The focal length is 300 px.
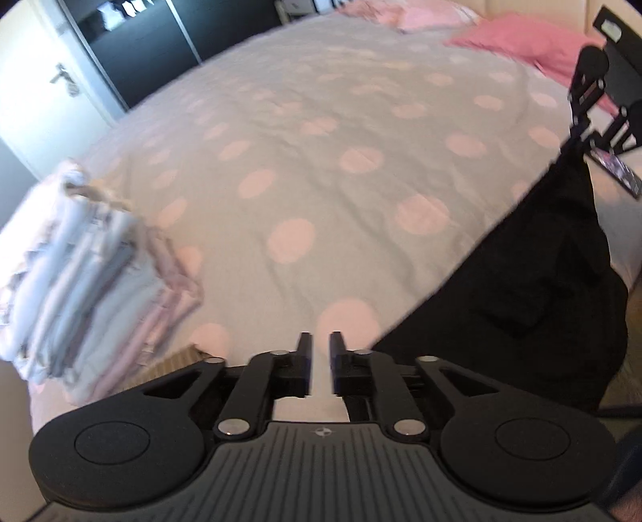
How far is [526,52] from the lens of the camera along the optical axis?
1.653 feet

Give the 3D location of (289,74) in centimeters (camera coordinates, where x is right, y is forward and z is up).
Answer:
(-9.7, 72.5, 54.8)

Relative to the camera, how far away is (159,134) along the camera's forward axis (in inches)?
29.41

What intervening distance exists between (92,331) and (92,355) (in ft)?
0.11

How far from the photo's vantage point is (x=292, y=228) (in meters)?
0.39

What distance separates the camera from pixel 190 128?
68.8cm

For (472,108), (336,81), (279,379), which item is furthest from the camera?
(336,81)

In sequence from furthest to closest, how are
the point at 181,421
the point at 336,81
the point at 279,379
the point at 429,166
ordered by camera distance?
the point at 336,81
the point at 429,166
the point at 279,379
the point at 181,421

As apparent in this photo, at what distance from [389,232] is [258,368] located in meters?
0.29

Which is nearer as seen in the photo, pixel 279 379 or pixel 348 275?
pixel 279 379

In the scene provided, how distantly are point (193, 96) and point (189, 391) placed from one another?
1.10m

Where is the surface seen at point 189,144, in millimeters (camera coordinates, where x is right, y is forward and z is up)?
(-325, 630, 296)

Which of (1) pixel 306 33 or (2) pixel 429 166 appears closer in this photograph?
(2) pixel 429 166

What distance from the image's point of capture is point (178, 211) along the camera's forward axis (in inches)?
19.05

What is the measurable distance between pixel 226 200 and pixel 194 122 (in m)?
0.43

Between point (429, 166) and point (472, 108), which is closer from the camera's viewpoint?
point (429, 166)

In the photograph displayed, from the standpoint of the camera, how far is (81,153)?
1.57 meters

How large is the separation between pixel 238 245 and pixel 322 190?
5.51 inches

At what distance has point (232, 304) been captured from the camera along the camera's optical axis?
1.152 ft

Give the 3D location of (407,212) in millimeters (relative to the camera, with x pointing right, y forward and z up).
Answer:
(105, 362, 68)

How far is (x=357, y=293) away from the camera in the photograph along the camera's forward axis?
32.0cm

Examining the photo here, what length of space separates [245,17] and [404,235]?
225.5cm

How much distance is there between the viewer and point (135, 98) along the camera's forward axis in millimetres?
1605
